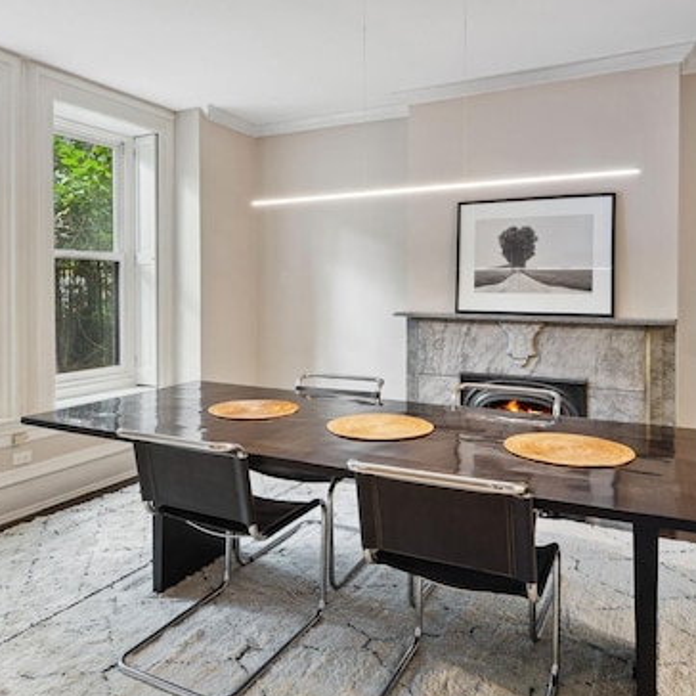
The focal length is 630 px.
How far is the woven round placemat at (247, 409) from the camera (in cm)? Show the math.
Edges: (207, 410), (298, 410)
Actual size ≈ 38.1 cm
Size in the image = 298 - 207 = 91 px
Depth = focal length · actual size / size in the image = 630 · 38.1 / 91 = 263.8 cm
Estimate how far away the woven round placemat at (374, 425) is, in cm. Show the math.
Edges: (326, 426), (434, 426)
Actual size ≈ 39.8 cm
Size in the image = 434 - 326 = 108 px
Depth = focal length · actual size / size in the image = 630 · 39.8 / 108 = 232.2 cm
